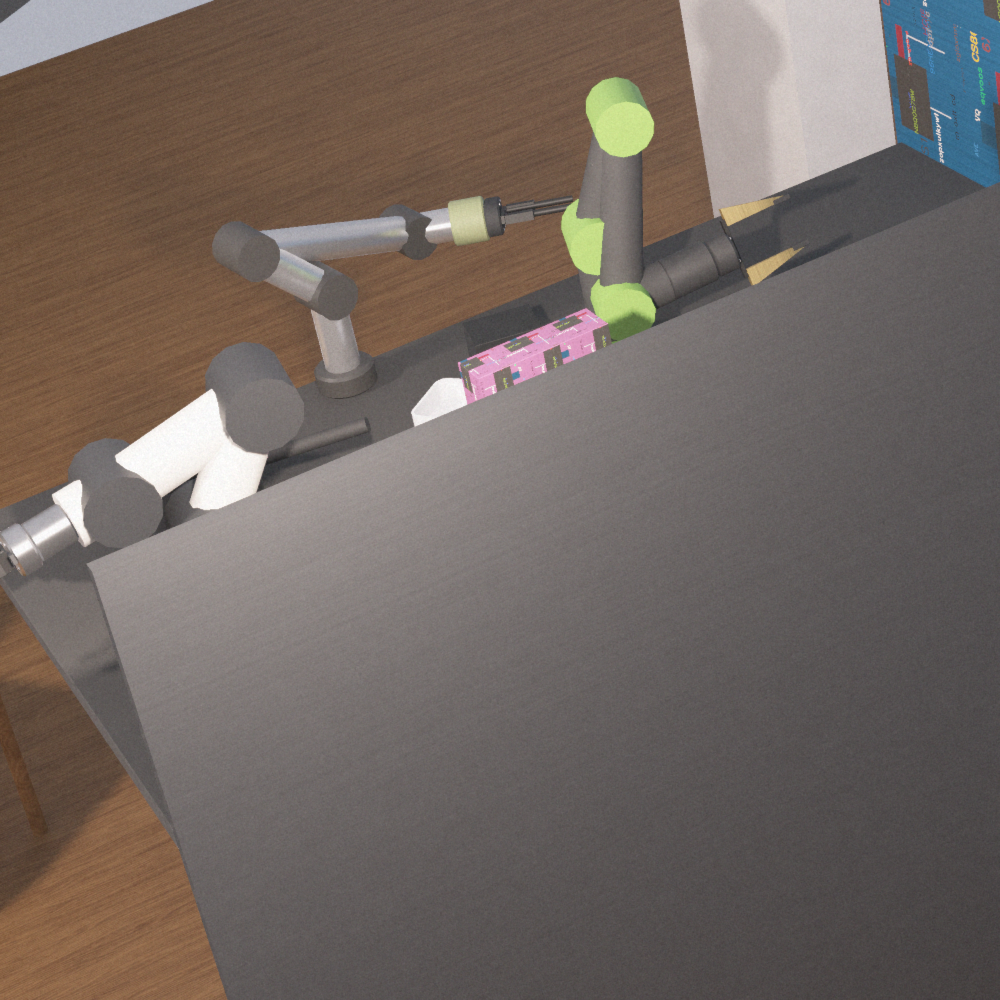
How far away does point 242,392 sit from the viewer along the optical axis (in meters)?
3.348

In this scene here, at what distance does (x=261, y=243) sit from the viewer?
3.787 m

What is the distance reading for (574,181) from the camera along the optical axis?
6603mm

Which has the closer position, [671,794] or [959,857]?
[671,794]

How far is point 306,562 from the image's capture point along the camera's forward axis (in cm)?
300.4

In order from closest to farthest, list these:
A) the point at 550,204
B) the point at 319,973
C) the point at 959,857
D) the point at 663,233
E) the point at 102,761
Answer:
1. the point at 319,973
2. the point at 959,857
3. the point at 550,204
4. the point at 102,761
5. the point at 663,233

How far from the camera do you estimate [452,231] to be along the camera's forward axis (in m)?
4.121

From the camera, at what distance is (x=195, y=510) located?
3447mm

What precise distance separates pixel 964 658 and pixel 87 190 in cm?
409.3

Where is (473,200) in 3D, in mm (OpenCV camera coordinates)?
(-41, -462, 4127)

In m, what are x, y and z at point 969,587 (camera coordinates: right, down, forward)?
(0.611, 0.114, 3.484)

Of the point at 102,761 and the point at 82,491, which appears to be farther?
the point at 102,761

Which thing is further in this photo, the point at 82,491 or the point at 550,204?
the point at 550,204

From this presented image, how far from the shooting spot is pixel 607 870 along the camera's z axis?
11.170ft

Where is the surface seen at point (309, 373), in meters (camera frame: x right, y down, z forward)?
(-0.429, -0.285, 6.026)

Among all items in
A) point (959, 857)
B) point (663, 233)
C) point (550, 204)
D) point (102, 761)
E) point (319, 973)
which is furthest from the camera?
point (663, 233)

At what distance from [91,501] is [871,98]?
212.7 centimetres

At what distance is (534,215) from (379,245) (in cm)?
24.5

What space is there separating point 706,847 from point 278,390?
80.8 cm

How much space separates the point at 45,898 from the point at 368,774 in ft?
5.307

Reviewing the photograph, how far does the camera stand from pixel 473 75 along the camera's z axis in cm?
727.4

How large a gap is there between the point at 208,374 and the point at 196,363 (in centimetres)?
275.5

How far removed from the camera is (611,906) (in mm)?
3434
